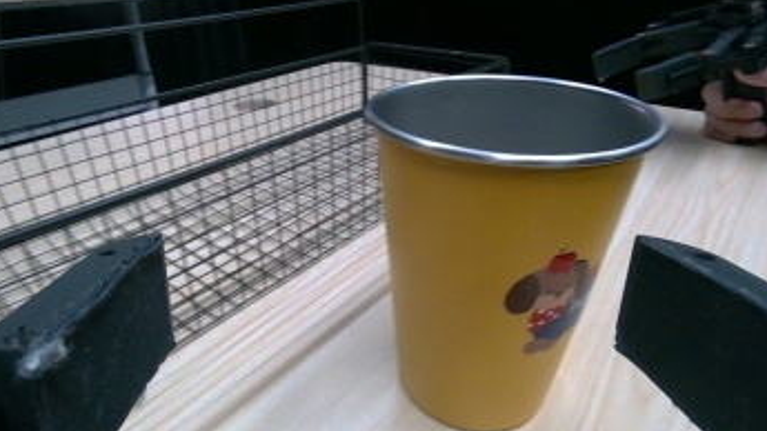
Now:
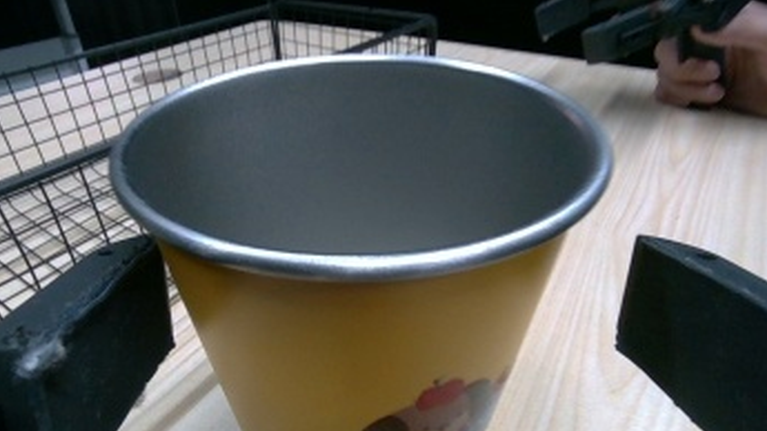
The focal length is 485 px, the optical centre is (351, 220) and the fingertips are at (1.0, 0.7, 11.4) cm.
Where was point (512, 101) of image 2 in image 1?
[593, 103]
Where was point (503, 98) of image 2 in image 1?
[586, 103]
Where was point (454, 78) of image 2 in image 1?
[551, 91]
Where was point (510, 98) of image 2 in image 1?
[591, 102]
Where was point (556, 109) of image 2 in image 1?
[627, 105]
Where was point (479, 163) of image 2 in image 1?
[569, 147]
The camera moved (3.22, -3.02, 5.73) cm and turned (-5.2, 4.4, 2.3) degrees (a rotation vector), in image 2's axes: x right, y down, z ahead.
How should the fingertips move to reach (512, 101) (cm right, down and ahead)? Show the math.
Match in image 1: (593, 103)
Lens distortion: small
With the camera's turn undone = (593, 103) rotated by (5.2, -4.4, -2.3) degrees = (548, 51)
Shift in y = 51 - 101 = -50 px
Pixels from centre = 51 - 220 = -169 px
Depth = (focal length * move down - pixels from centre * move ahead) / shift = (485 * (-3.02) - (-169) * 5.73) / (-50) = (-1464.7 - (-968.37)) / (-50) = -496.33 / (-50) = 9.9 cm
Right of the camera = (x - centre x) * depth / focal length = (512 - 351) * 9.9 / 485 = 3.3 cm
Down from the camera = (y - centre y) * depth / focal length = (101 - 220) * 9.9 / 485 = -2.4 cm
Offset = (right, down, depth) - fingertips = (3.3, -2.4, 9.9) - (1.0, 0.7, 11.4) = (2.3, -3.1, -1.5) cm
Between the fingers? no
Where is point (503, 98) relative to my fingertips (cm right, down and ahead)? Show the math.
Match in image 1: (586, 103)
Lens distortion: small
With the camera's turn undone = (586, 103) rotated by (5.2, -4.4, -2.3) degrees = (541, 51)
Shift in y = 51 - 98 = -47 px
Pixels from centre = 51 - 220 = -169 px
Depth = (focal length * move down - pixels from centre * move ahead) / shift = (485 * (-3.02) - (-169) * 5.73) / (-47) = (-1464.7 - (-968.37)) / (-47) = -496.33 / (-47) = 10.6 cm
Right of the camera = (x - centre x) * depth / focal length = (503 - 351) * 10.6 / 485 = 3.3 cm
Down from the camera = (y - centre y) * depth / focal length = (98 - 220) * 10.6 / 485 = -2.7 cm
Offset = (right, down, depth) - fingertips = (3.3, -2.7, 10.6) - (1.0, 0.7, 11.4) = (2.3, -3.4, -0.8) cm
Between the fingers? no
